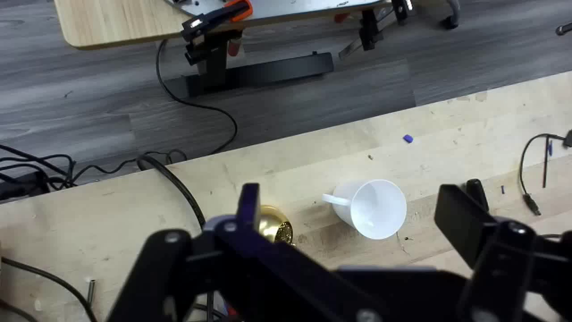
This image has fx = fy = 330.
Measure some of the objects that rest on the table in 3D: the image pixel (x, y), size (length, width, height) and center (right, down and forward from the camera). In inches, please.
1. white mug: [377, 209], [3.2, 3.1, 3.2], [3.9, 2.3, 17.1] in

